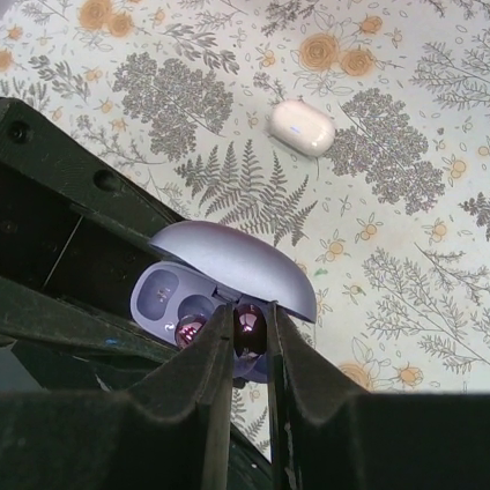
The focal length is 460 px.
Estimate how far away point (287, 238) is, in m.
0.448
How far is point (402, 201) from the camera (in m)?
0.419
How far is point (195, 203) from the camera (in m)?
0.478
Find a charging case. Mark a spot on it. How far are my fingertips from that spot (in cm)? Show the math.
Where the fingertips would meet: pixel (251, 315), depth ~ 14.9 cm
Charging case: pixel (217, 266), depth ~ 14.3 cm
Ahead = object depth - fingertip depth = 14.3 - 14.9 = -0.6 cm
Right of the fingertips ~ -1.1 cm
Down from the fingertips ~ -1.6 cm
Distance = sqrt(ahead**2 + right**2 + down**2) = sqrt((-0.6)**2 + (-1.1)**2 + (-1.6)**2) = 2.0 cm
